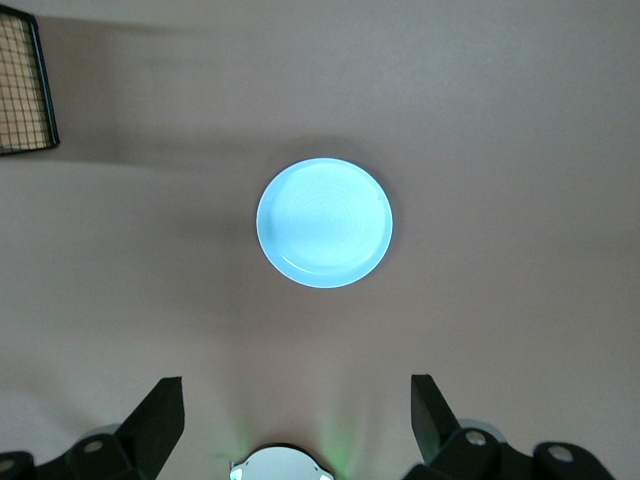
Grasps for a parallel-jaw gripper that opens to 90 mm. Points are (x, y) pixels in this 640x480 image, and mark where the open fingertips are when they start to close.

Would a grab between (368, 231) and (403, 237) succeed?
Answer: Yes

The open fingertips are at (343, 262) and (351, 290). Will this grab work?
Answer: Yes

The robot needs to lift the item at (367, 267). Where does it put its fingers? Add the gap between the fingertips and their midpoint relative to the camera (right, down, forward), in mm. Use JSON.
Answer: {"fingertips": [[343, 258], [350, 294]], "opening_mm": 58, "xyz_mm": [36, 51, 561]}

